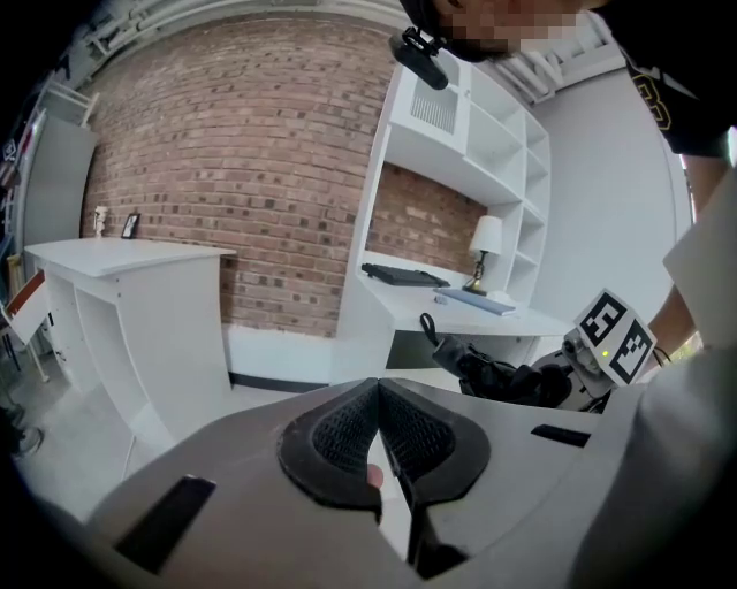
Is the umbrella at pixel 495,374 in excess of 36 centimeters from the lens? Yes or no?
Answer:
no
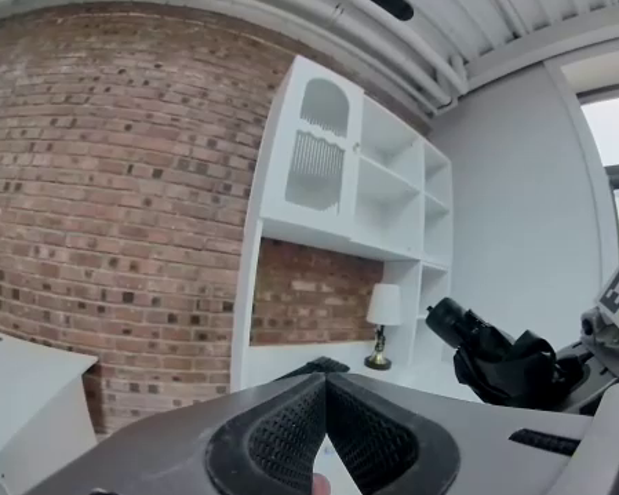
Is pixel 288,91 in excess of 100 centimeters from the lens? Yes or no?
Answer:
no
